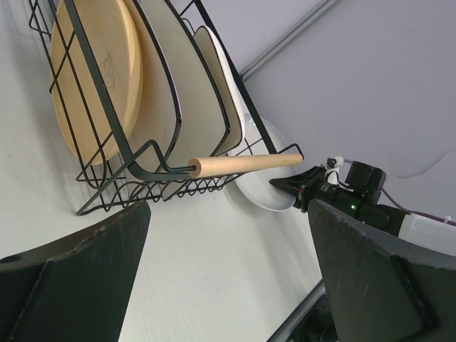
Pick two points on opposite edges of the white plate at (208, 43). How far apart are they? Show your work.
Actual size ≈ 14.2 cm
Opposite edges: (210, 28), (234, 148)
Size in pixels = √((234 − 210)² + (148 − 28)²) = 122 px
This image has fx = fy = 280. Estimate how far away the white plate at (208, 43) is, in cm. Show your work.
Distance from the camera = focal length × actual size ÷ size in pixels = 280 × 14.2 ÷ 122 = 32.6 cm
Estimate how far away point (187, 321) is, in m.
0.391
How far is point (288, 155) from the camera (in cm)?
42.0
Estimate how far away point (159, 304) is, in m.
0.371
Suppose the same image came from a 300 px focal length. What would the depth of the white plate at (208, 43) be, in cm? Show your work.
Distance from the camera = focal length × actual size ÷ size in pixels = 300 × 14.2 ÷ 122 = 34.9 cm
